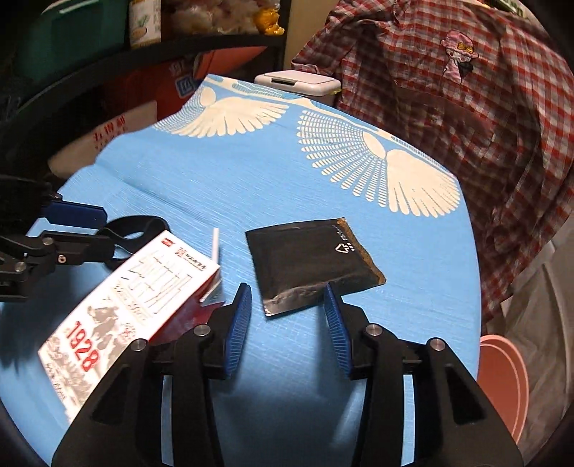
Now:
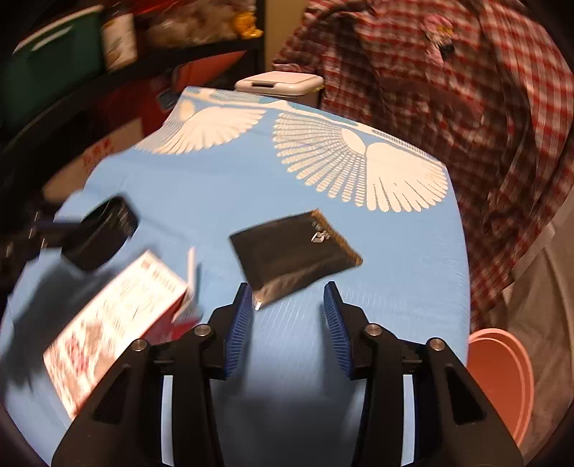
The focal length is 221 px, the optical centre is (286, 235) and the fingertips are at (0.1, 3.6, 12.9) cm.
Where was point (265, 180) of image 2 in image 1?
[290, 173]
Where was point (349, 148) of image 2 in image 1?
[371, 151]
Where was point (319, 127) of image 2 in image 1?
[342, 128]
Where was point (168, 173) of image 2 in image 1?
[188, 156]
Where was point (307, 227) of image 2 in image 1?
[331, 235]
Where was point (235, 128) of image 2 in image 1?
[258, 119]
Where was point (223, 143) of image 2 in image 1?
[246, 133]
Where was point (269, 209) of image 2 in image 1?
[295, 202]
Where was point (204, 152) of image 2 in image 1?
[226, 138]
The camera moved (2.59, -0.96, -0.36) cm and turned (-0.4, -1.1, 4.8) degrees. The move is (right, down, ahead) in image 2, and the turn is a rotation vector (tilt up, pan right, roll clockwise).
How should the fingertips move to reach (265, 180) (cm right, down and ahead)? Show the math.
In image 1: (290, 173)
Lens distortion: small
Corrected for the turn = (290, 173) rotated by (0.4, 1.1, -4.8) degrees = (289, 171)
Shift in x = 289 - 265 = 24 px
Pixels from centre = 289 - 286 = 3 px
Depth = (focal length × move right - pixels from centre × move ahead) / shift = (221 × 2.59 - 3 × (-0.36)) / 24 = (572.39 - (-1.08)) / 24 = 573.47 / 24 = 23.9 cm
Right of the camera ≈ -2.4 cm
Down from the camera ≈ -6.1 cm
Offset = (right, down, depth) - fingertips = (-2.4, -6.1, 23.9) - (0.1, 3.6, 12.9) = (-2.5, -9.7, 11.0) cm
Between the fingers? no
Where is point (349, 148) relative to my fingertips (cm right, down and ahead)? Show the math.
In image 1: (371, 151)
Lens distortion: too large to triangulate
Depth by eye ≈ 27.6 cm
Right of the camera ≈ 8.6 cm
Down from the camera ≈ -11.9 cm
Offset = (right, down, depth) - fingertips = (8.6, -11.9, 27.6) - (0.1, 3.6, 12.9) = (8.5, -15.5, 14.7) cm
Between the fingers? no
